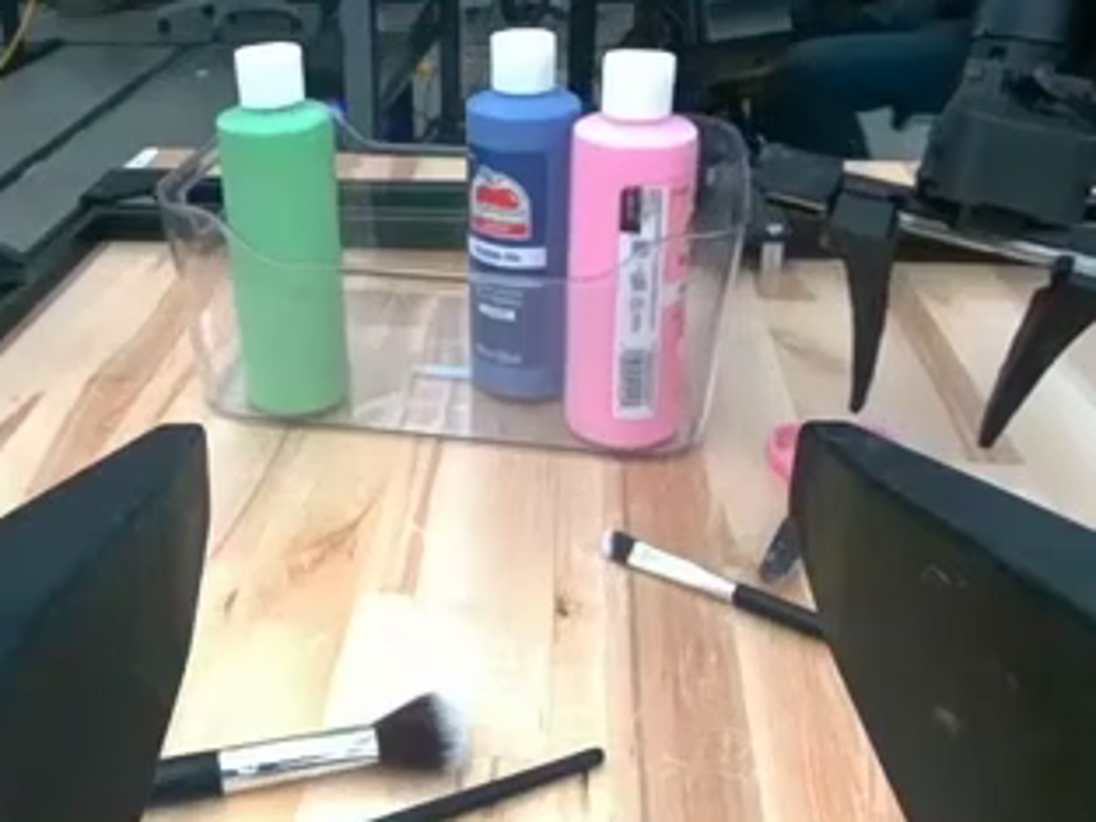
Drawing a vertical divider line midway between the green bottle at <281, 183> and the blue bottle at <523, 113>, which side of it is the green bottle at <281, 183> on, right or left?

Left

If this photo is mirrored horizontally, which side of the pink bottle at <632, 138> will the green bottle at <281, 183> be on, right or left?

Right

